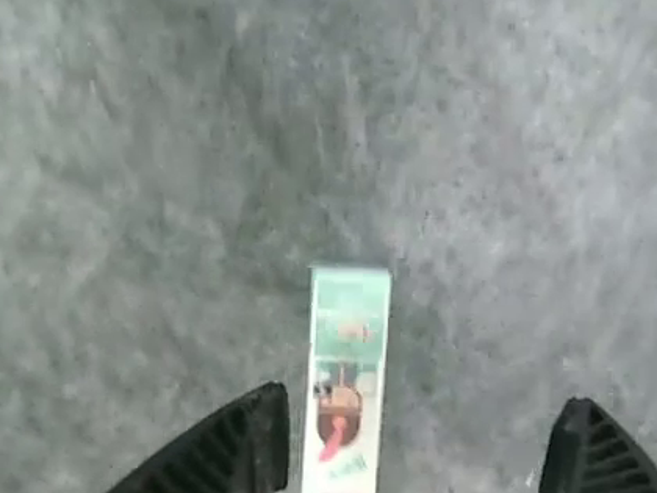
Q1. What depth would a depth sensor at the camera report for point (415,161)? Report lengths in cm.
A1. 16.1

Q2. What depth would a depth sensor at the camera report for point (13,465)? Report lengths in cm.
A2. 16.7

Q3. What depth would a depth sensor at the camera report for point (17,265)? Report lengths in cm.
A3. 16.5

Q4. What depth would a depth sensor at the camera report for point (318,68)? Report lengths in cm.
A4. 16.0

Q5. What depth would a depth sensor at the camera report for point (138,379)? Report lengths in cm.
A5. 16.6

